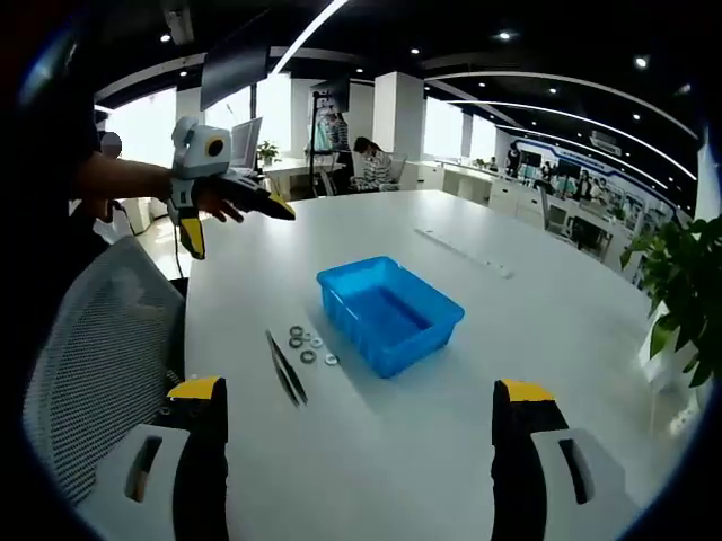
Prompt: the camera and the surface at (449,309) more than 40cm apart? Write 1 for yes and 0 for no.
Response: 0

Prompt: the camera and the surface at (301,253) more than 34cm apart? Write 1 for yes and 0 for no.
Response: 1

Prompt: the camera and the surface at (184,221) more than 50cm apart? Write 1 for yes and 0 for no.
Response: 0

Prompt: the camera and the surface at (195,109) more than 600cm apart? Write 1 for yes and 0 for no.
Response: 0

